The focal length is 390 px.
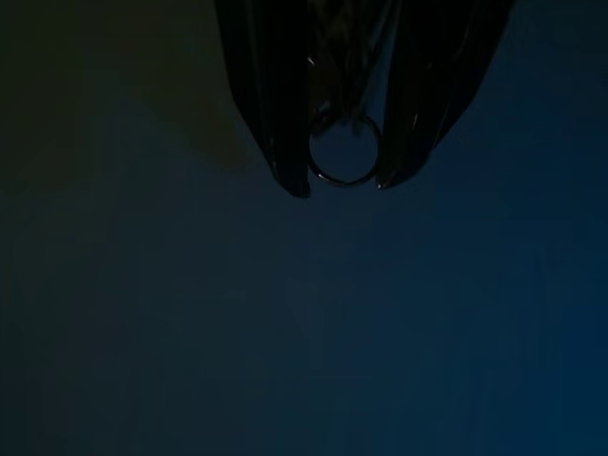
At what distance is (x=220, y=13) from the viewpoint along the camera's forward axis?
0.067 meters

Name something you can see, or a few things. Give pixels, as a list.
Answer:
- keys [342, 154]

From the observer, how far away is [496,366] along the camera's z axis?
0.160 metres

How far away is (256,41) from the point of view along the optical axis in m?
0.066

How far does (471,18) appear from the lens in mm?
63

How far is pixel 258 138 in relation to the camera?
8.4cm

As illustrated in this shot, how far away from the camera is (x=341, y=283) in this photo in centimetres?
14.4

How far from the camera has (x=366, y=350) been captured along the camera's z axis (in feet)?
0.476

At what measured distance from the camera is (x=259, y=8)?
0.202ft
